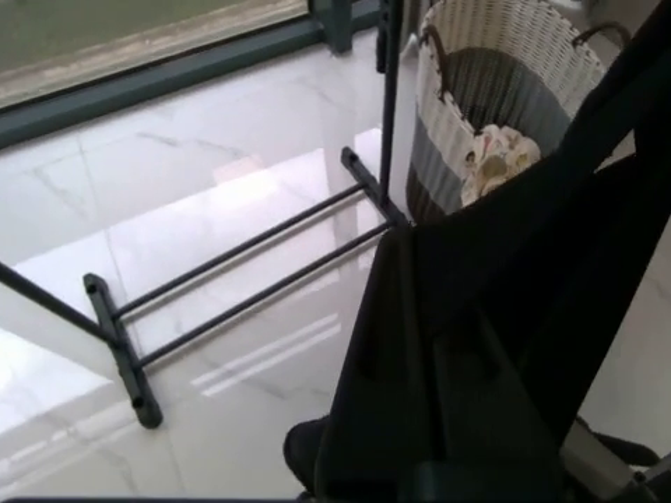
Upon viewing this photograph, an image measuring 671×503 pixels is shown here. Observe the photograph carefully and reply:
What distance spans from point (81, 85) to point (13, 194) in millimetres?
373

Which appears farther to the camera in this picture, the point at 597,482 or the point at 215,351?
the point at 215,351

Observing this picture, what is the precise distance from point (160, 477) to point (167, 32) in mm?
1196

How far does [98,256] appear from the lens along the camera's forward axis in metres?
1.166

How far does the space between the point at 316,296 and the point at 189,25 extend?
0.927 m

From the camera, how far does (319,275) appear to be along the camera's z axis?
112.4 centimetres

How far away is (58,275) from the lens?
1.143 m

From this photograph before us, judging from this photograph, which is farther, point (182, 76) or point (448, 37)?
point (182, 76)

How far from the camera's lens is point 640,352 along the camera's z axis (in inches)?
39.78

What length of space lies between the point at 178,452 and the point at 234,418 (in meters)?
0.121

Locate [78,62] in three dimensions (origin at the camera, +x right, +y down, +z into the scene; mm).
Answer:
(-723, -537, 1344)

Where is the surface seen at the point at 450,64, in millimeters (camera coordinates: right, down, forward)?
(278, -450, 1078)

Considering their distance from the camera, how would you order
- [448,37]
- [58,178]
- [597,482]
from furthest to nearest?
1. [58,178]
2. [448,37]
3. [597,482]

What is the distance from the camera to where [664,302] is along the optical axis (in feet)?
3.502

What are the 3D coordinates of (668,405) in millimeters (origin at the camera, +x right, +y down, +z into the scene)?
(740, 344, 953)

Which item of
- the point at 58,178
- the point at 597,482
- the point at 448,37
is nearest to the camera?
the point at 597,482

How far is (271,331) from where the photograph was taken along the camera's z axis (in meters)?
1.059

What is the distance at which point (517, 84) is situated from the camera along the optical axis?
3.530ft

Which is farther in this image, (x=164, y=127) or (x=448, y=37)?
(x=164, y=127)

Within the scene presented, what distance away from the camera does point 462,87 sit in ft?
3.756

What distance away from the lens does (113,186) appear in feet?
4.176

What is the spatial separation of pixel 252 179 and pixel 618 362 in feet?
3.368

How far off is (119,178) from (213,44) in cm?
52.7
